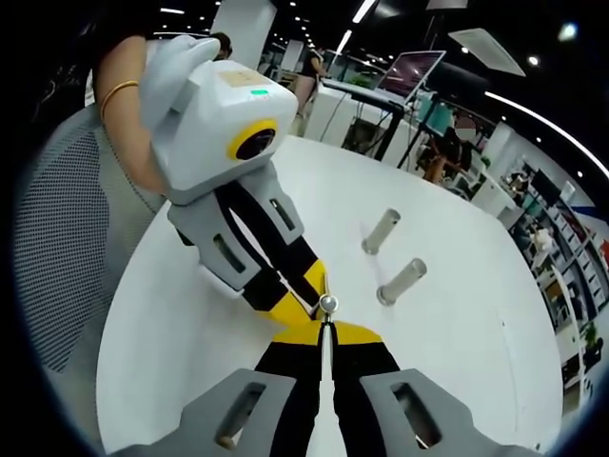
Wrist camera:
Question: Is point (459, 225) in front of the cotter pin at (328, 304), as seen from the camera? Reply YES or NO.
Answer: NO.

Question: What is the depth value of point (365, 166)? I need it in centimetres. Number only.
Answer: 46.5

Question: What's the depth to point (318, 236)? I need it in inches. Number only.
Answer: 9.9

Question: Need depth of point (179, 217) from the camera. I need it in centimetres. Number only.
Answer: 9.3

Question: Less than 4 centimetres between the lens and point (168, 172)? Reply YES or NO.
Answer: NO.

